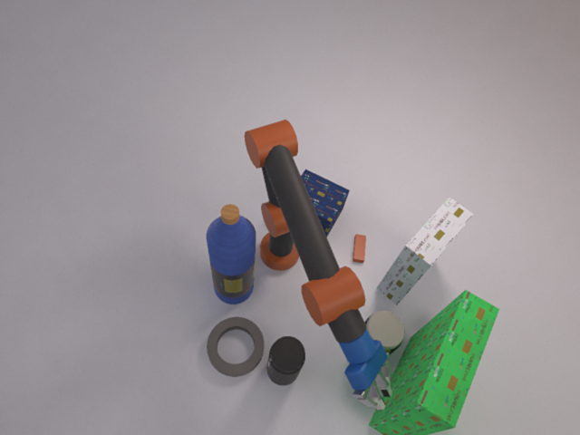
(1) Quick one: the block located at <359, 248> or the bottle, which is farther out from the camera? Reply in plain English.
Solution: Between the bottle and the block located at <359, 248>, the greater distance from the camera belongs to the block.
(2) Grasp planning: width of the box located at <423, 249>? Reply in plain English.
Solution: From the image, the width of the box located at <423, 249> is estimated at 0.059 meters.
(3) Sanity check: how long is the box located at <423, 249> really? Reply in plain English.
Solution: Judging from the image, the box located at <423, 249> is about 0.255 meters long.
